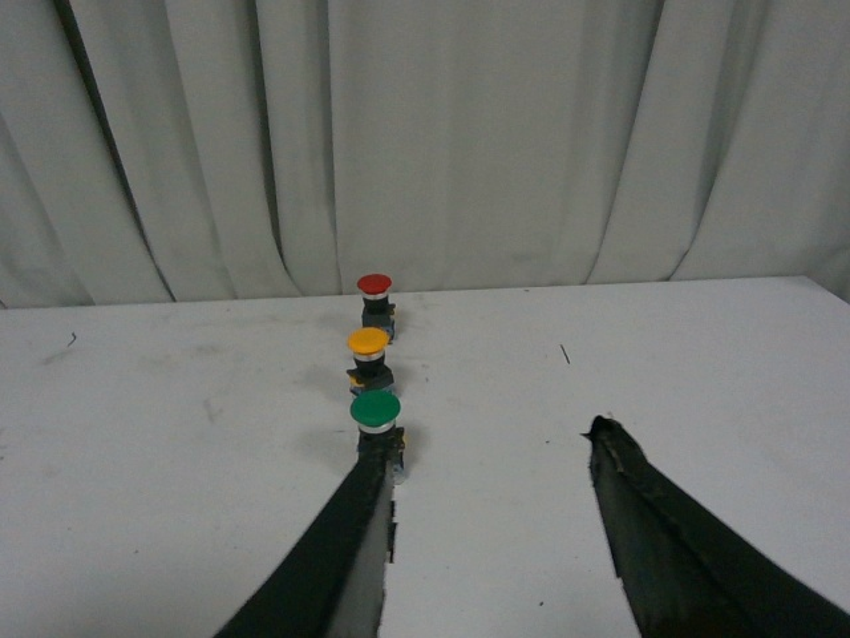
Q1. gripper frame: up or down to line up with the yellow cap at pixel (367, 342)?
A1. down

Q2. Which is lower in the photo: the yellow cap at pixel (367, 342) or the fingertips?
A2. The fingertips.

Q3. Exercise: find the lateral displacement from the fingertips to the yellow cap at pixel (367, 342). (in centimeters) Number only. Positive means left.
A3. 6.2

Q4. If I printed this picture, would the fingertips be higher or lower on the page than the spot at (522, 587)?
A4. Higher.

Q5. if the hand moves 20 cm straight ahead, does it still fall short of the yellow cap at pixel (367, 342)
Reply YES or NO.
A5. YES.

